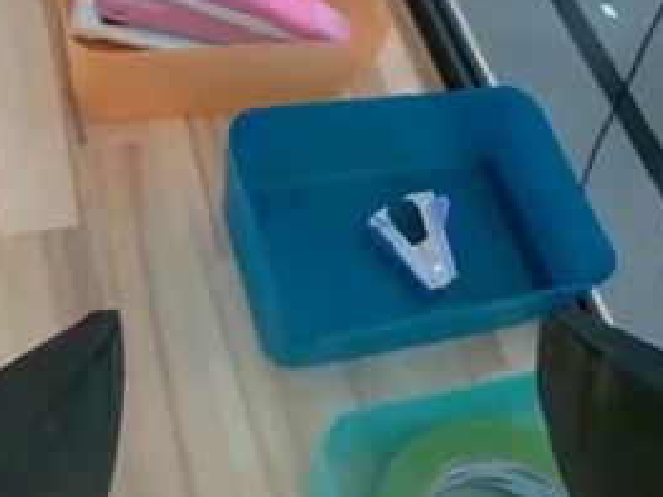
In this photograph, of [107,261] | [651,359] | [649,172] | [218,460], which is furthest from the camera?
[649,172]

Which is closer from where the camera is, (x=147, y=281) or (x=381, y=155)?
(x=147, y=281)

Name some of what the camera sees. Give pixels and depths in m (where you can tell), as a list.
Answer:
- blue bin (296, 291)
- pale staple remover (417, 240): 0.478 m

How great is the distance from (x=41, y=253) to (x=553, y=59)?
64.78 inches

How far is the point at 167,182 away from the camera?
45.9 cm

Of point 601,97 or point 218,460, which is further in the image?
point 601,97

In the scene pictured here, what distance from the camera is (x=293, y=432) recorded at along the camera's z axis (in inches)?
16.24

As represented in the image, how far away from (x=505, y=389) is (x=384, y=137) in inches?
6.11

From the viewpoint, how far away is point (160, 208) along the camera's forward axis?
44.9 centimetres

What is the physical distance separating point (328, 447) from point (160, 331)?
10.9 cm

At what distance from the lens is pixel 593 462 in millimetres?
95

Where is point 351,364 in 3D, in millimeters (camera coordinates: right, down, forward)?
(9, 61, 439)

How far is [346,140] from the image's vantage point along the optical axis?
1.504 ft

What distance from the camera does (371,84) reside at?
0.536m

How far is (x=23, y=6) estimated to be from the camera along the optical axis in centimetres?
48.8

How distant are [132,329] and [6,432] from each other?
35.3 centimetres

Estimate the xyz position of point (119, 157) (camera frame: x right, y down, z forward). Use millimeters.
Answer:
(-122, -52, 457)

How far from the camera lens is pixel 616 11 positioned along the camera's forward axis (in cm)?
201.2
